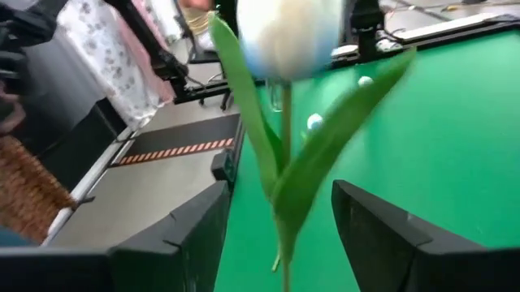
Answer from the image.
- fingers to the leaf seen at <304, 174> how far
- Around 1.1 centimetres.
